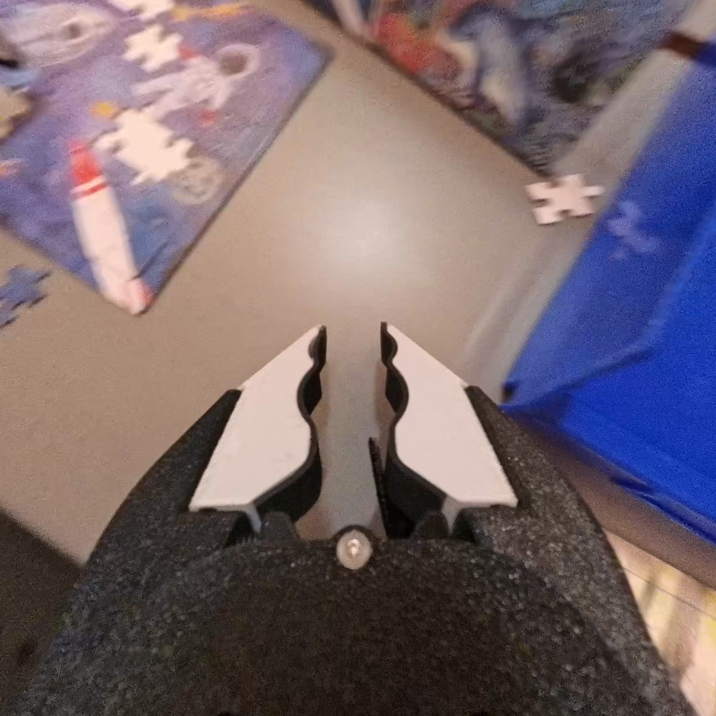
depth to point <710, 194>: 95 millimeters
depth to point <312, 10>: 211 millimeters
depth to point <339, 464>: 167 millimeters
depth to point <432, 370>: 101 millimeters
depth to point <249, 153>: 195 millimeters
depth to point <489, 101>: 183 millimeters
